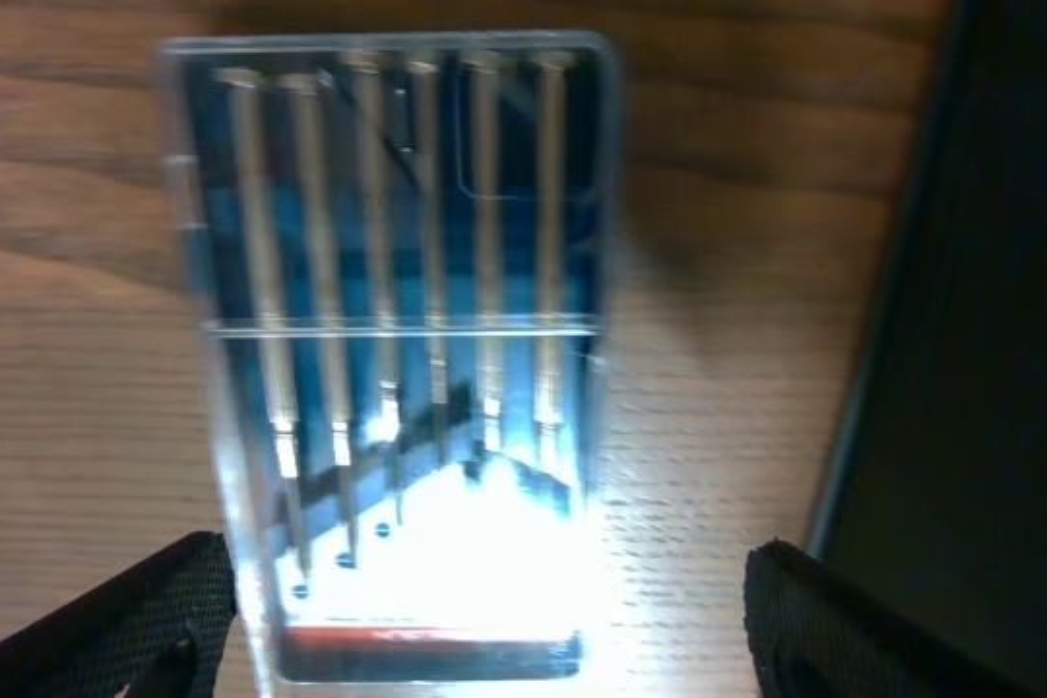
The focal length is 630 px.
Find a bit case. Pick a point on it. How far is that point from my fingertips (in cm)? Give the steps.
Where the fingertips would meet: pixel (485, 572), depth ≈ 9.5 cm
Bit case: pixel (394, 161), depth ≈ 10.8 cm
Forward = object depth - fingertip depth = 10.8 - 9.5 = 1.3 cm
Right of the fingertips ≈ -1.6 cm
Down from the fingertips ≈ -6.6 cm
Distance = sqrt(forward^2 + right^2 + down^2) = sqrt(1.3^2 + (-1.6)^2 + (-6.6)^2) = 6.9 cm
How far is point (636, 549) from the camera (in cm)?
13.9
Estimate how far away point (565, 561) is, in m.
0.136
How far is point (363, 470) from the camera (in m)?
0.128
